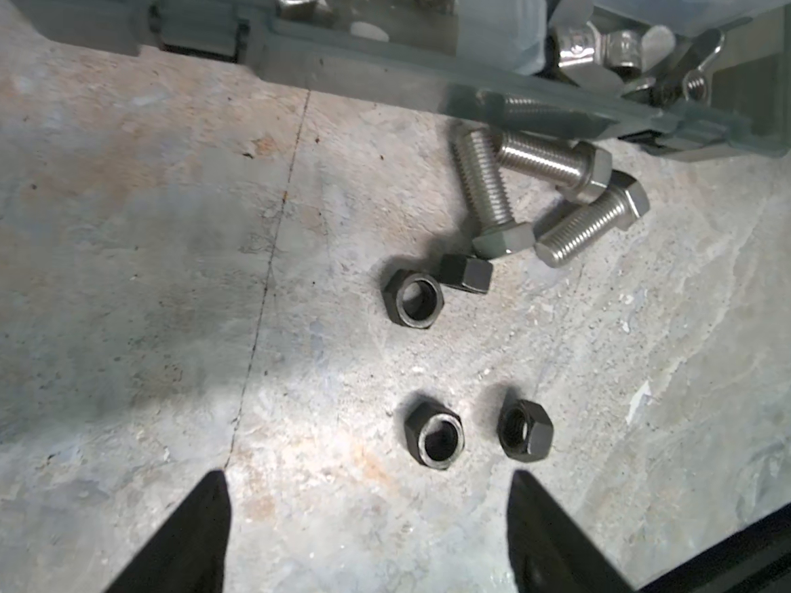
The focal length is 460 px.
Question: If the arm slides the silver screw seen at (624, 203) to the left in the image, does that move it toward or away from the small black nut seen at (466, 271)?
1) toward 2) away from
Answer: 1

Question: If a robot mixed up left and right and fetched what it thought was the left one of the small black nut seen at (466, 271) and the silver screw seen at (624, 203) in this image, which would it bring, the small black nut seen at (466, 271) or the silver screw seen at (624, 203)?
1) the small black nut 2) the silver screw
Answer: 2

